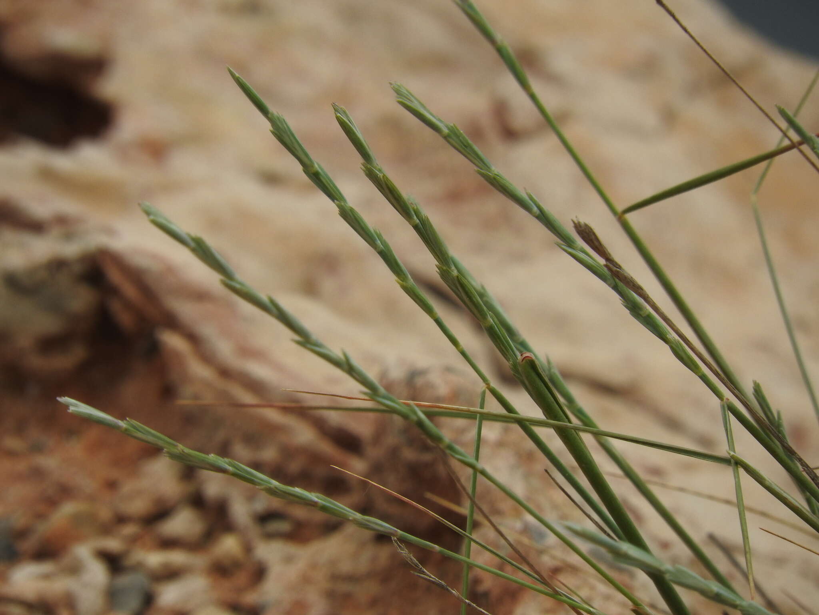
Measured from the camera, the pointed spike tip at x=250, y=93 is nineteen centimetres away.
